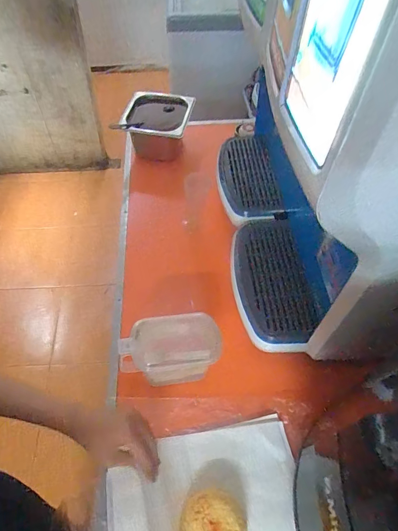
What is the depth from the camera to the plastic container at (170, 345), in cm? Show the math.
Edge pixels: (118, 349), (222, 349)
True span across the line of sight ≈ 16.6 cm
Apparent span = 222 - 118 = 104 px
Focal length ≈ 350 px
Depth = focal length × true span / apparent span = 350 × 16.6 / 104 = 55.9 cm
